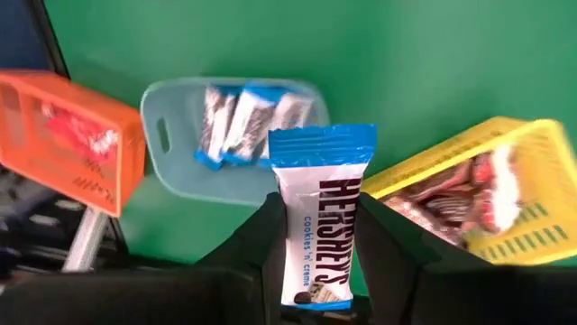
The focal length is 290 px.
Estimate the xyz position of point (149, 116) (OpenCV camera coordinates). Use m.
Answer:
(-0.117, -0.040, 0.249)

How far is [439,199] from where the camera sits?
241 mm

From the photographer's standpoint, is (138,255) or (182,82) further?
(138,255)

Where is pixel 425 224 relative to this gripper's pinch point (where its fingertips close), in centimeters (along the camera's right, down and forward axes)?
(10.2, 3.1, 13.0)

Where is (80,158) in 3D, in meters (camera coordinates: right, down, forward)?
(-0.249, -0.006, 0.352)

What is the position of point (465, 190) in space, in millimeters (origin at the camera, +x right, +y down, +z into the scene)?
(143, 22, 235)

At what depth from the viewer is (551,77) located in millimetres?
215

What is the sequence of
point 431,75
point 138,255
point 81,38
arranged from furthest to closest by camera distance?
point 138,255, point 81,38, point 431,75

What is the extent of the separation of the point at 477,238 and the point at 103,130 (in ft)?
1.238

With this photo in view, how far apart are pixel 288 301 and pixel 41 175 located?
1.112 feet

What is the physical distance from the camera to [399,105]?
249 mm

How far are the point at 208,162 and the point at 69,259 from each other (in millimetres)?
231

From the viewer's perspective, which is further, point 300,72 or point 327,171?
point 300,72

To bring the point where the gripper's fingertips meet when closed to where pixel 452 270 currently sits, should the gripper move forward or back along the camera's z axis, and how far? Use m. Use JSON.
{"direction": "back", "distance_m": 0.053}

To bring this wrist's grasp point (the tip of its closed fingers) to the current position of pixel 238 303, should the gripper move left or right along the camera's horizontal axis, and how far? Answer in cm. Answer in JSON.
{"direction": "left", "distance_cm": 1.8}

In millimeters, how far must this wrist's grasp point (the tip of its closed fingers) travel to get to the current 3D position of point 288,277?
28

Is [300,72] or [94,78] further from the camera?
[94,78]

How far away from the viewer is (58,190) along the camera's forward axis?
12.50 inches

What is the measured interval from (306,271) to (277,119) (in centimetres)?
16.4

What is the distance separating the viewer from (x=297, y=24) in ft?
0.793

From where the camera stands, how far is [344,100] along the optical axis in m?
0.259

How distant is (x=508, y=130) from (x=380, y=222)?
7.01 inches

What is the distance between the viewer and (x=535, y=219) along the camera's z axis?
0.792 feet

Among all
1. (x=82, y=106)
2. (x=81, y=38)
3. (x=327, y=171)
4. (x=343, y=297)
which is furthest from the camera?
(x=81, y=38)

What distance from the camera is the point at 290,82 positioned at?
236 millimetres

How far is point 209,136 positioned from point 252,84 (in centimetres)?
7.7

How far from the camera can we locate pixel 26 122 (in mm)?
320
